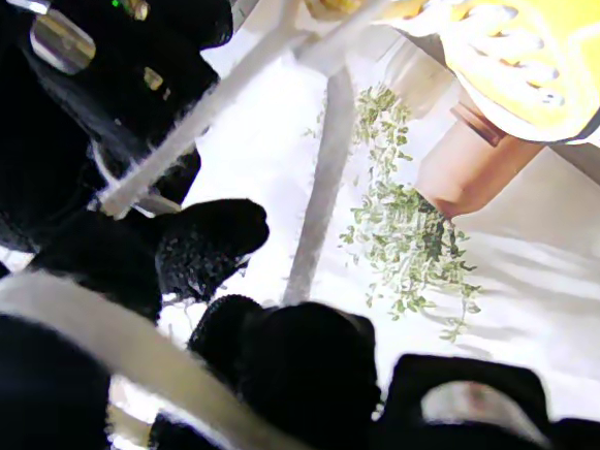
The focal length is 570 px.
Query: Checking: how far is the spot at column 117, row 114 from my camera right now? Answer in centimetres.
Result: About 12.4 cm.
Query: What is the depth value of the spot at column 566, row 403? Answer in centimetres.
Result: About 42.5 cm.
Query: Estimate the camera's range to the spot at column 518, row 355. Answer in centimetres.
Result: About 45.5 cm.
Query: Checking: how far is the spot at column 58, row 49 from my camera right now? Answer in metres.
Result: About 0.121 m.
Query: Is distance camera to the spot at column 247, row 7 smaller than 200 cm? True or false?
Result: True.
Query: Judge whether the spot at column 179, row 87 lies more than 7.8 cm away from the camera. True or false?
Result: True.
